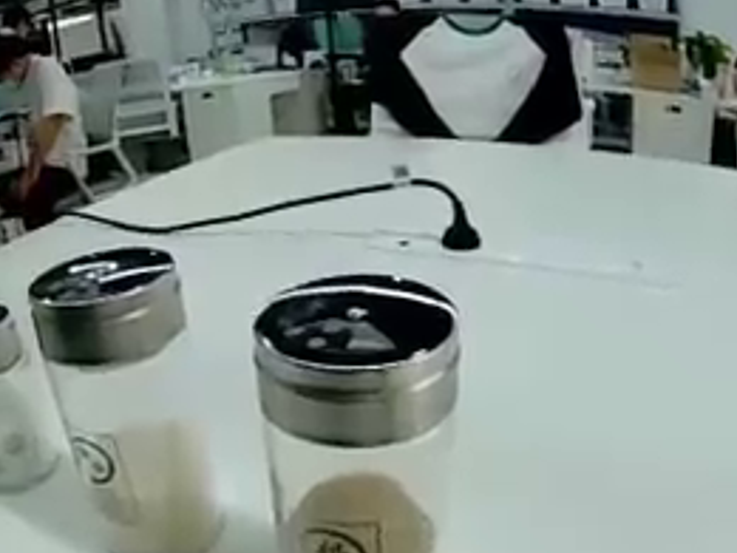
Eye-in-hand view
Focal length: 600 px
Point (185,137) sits 3480 mm from the camera.
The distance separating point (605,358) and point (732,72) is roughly 2803 mm.
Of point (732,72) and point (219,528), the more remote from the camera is point (732,72).
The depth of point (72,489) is 252 mm.
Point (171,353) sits 190 mm from the camera.
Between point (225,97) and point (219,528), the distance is 3406 mm.
